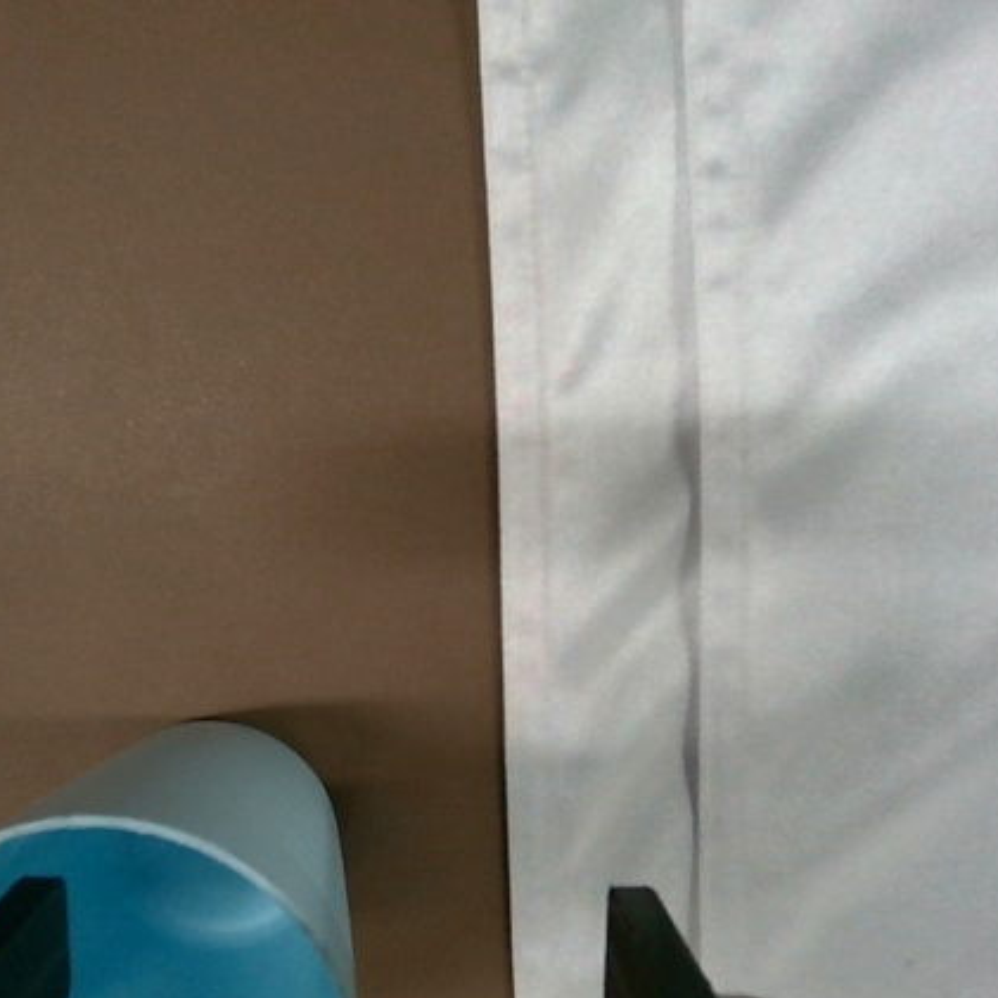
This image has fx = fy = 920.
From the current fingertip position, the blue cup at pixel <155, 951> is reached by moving 4.6 centimetres left, 2.8 centimetres down and 4.5 centimetres forward.
